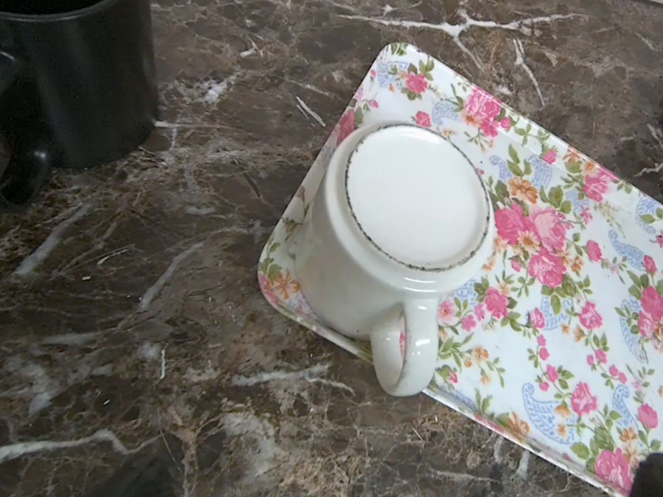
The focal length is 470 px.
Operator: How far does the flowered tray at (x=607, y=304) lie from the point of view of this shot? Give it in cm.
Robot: 30.6 cm
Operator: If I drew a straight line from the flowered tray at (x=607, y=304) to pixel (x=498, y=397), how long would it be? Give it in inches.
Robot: 4.5 in
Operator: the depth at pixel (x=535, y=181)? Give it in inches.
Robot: 13.1 in
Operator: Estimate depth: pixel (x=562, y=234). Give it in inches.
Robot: 12.6 in
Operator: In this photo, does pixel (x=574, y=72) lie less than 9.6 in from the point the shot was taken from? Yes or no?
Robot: No
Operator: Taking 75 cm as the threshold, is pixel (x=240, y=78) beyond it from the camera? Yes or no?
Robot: No
